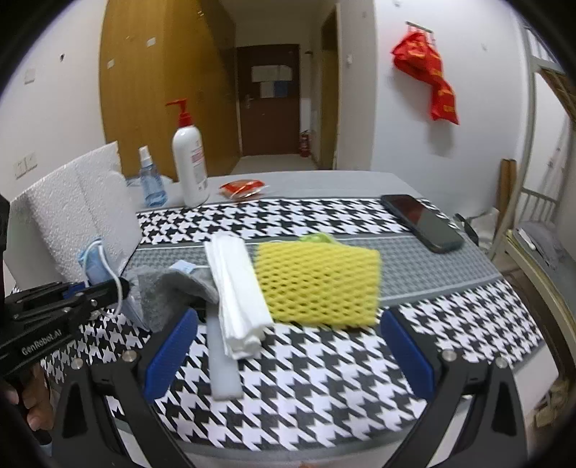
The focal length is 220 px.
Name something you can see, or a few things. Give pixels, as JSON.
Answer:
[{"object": "yellow net", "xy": [319, 284]}]

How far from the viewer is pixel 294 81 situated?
2919mm

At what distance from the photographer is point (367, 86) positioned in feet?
3.490

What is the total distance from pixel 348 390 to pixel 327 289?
0.084 metres

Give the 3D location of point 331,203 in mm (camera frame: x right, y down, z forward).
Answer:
(73, -72, 372)

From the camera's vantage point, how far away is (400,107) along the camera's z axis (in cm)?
100.1

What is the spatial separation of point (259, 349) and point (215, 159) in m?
2.404

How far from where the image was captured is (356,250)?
18.8cm

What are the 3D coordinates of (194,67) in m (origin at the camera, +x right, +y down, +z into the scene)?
(-0.800, -1.514, 1.299)

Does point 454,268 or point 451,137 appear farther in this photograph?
point 451,137

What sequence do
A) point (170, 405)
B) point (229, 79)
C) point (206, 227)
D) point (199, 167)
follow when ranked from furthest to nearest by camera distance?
point (229, 79), point (199, 167), point (206, 227), point (170, 405)

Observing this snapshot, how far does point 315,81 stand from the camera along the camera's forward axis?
2.464 m

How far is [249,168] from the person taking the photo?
3.063 metres

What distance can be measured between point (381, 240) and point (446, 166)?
147.3cm

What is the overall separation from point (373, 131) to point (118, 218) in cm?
131.8

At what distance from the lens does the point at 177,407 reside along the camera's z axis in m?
0.115

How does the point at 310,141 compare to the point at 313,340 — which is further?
the point at 310,141

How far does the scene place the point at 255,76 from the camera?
283.2 centimetres
